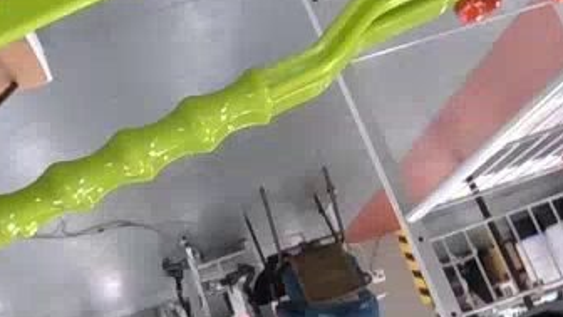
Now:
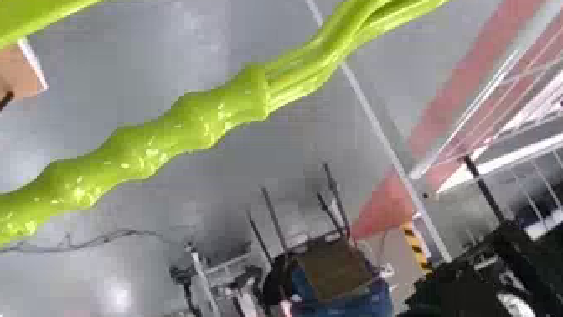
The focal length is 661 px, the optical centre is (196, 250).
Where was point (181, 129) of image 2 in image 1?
moved
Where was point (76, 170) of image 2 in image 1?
moved
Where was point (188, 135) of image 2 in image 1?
moved
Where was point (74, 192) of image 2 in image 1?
moved
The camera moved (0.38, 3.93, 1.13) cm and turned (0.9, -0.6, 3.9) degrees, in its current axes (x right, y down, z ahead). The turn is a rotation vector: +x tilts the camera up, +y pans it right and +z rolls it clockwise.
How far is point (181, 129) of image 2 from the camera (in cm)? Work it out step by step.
Match in image 1: it moved, so can't triangulate
Depth by eye ~ 17.7 cm
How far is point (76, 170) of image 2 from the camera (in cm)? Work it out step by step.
Match in image 1: it moved, so can't triangulate
Depth by eye ~ 17.6 cm
